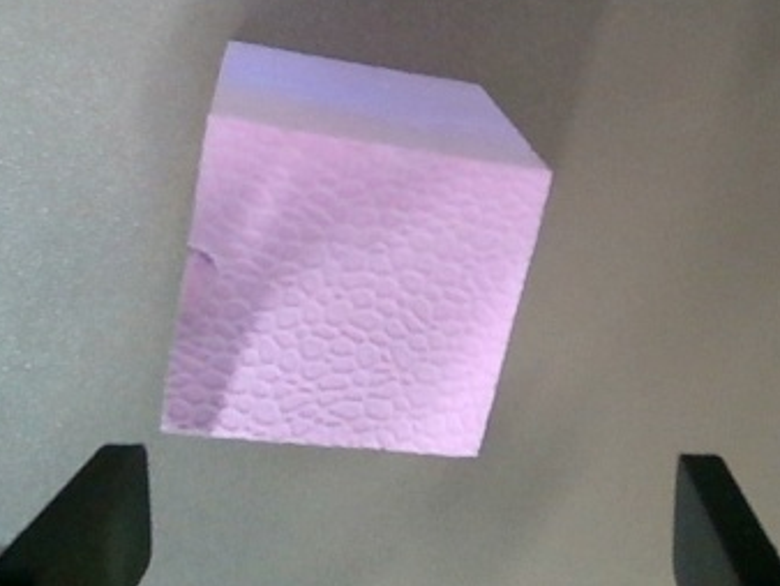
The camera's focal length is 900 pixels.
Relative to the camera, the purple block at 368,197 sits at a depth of 152 mm.
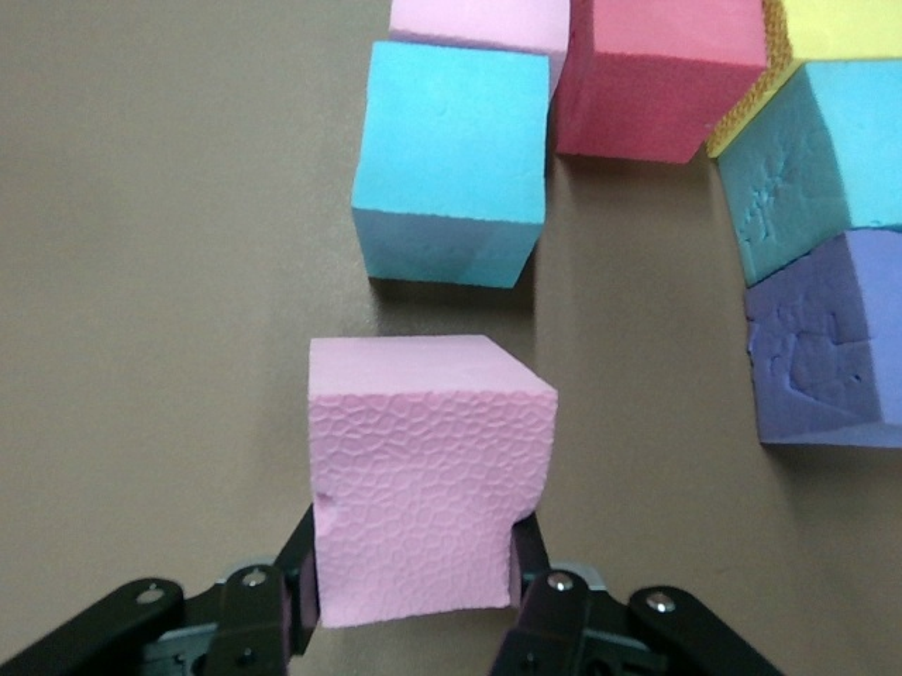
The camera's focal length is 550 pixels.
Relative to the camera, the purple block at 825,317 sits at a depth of 180 mm.
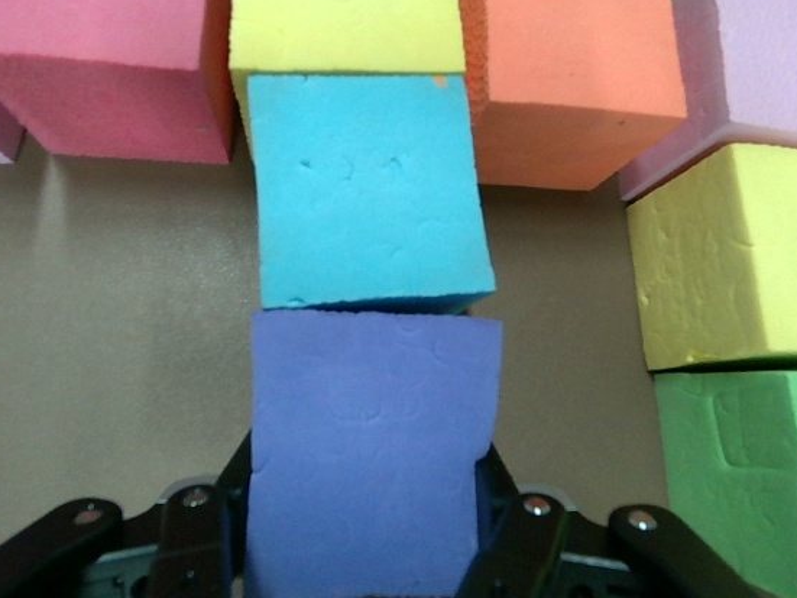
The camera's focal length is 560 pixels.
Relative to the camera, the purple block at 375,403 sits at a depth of 128 mm.
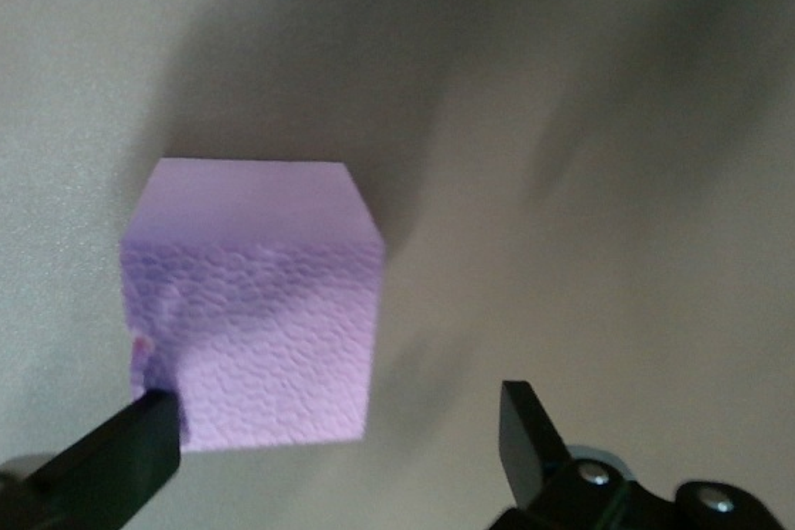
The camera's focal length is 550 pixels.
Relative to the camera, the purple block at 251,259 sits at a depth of 125 mm.
